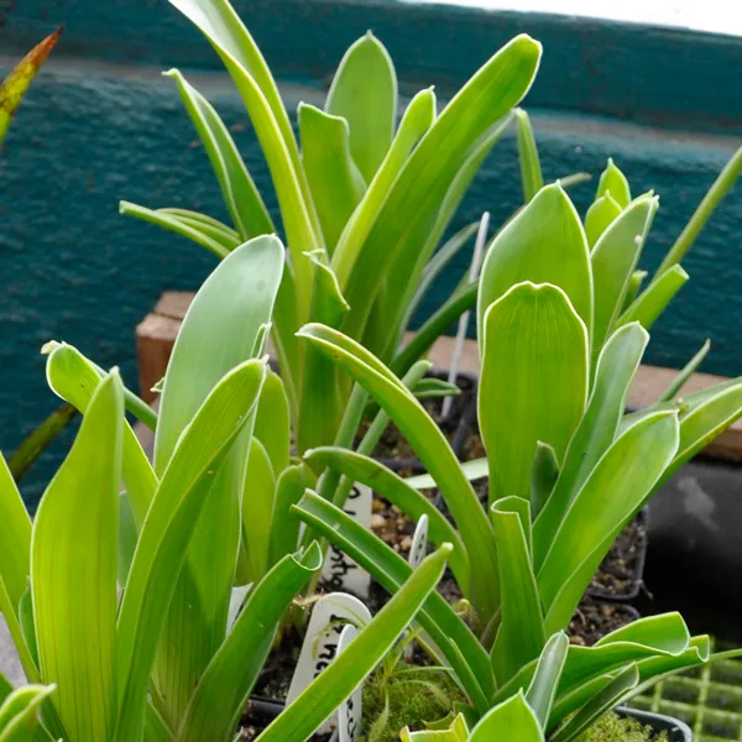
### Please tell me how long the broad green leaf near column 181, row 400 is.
Estimated 166 mm.

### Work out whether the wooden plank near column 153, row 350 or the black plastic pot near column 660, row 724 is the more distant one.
It would be the wooden plank.

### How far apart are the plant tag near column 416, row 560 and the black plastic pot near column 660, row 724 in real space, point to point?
119 mm

